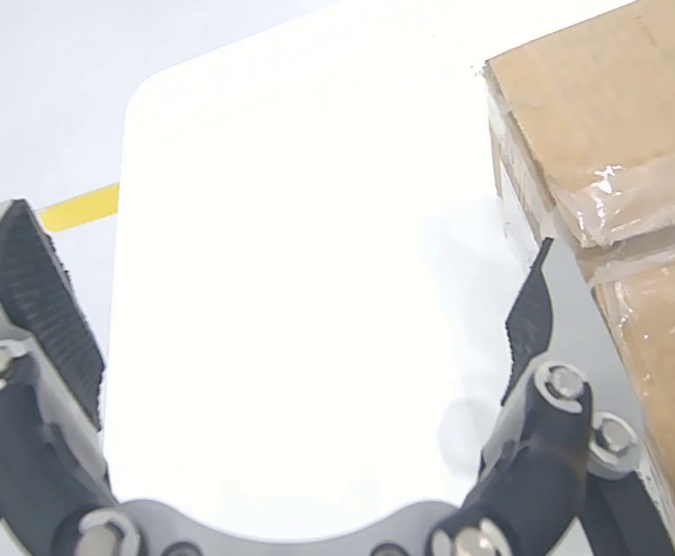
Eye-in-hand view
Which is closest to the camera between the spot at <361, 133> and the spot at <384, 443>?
The spot at <384, 443>.
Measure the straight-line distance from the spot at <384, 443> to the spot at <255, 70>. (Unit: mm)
398 millimetres.
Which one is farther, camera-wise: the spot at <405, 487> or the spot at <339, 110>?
The spot at <339, 110>.
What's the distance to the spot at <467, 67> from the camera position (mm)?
448 millimetres.
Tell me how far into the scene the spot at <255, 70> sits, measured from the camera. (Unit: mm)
524 millimetres.
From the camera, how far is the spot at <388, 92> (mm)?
467 millimetres.
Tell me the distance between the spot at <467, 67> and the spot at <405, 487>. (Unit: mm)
357 millimetres.
